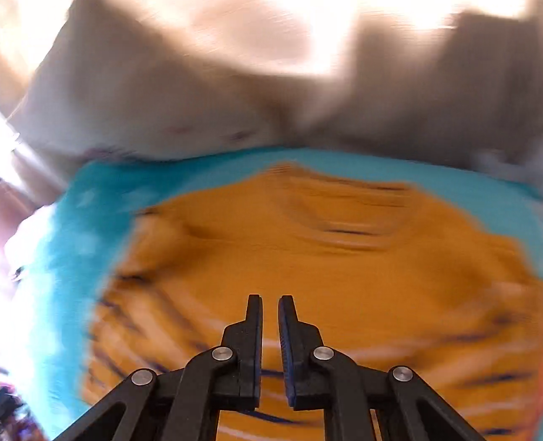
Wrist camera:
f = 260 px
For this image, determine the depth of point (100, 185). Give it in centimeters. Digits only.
37.7
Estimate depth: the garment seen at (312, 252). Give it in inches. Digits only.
8.5
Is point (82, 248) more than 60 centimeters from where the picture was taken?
Nope
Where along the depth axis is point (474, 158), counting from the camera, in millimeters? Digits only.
258
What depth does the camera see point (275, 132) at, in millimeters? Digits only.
316
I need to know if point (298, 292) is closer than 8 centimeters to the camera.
Nope
